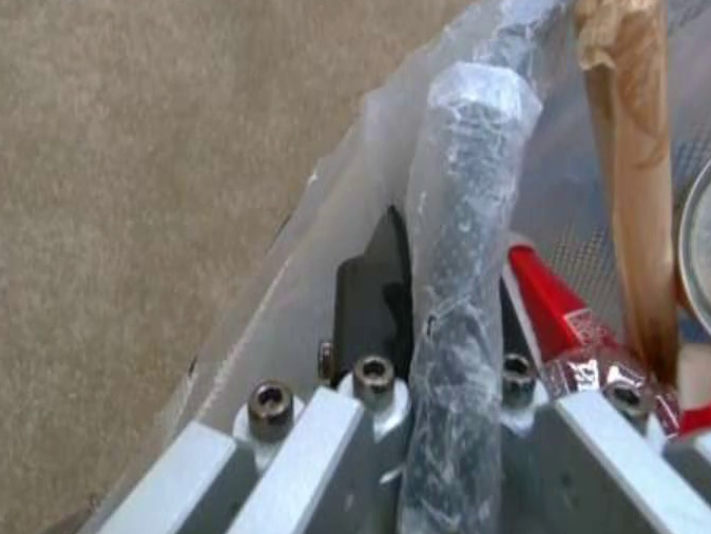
estimated depth of the spot at (122, 214)	49.5 cm
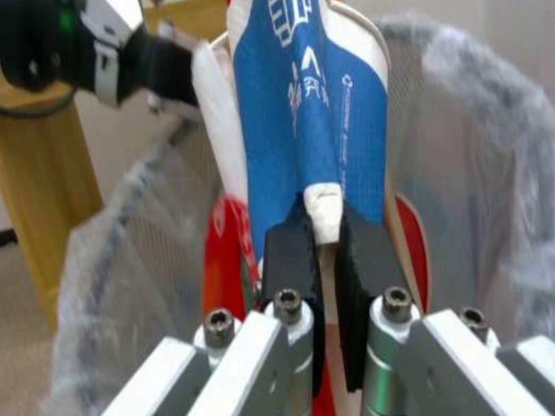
estimated depth of the spot at (181, 155)	22.8 cm
